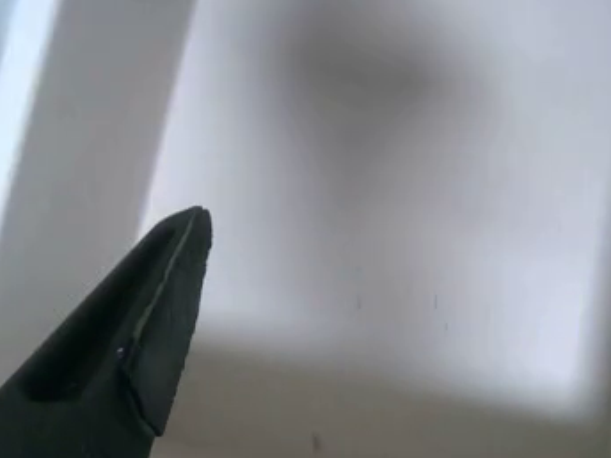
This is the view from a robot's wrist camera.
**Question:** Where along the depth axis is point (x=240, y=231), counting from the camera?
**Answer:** About 38.9 cm.

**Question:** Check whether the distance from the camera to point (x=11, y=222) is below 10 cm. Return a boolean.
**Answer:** False

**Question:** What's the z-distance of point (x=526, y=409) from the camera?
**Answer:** About 35.8 cm.

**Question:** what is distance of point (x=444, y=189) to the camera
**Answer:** About 38.2 cm.

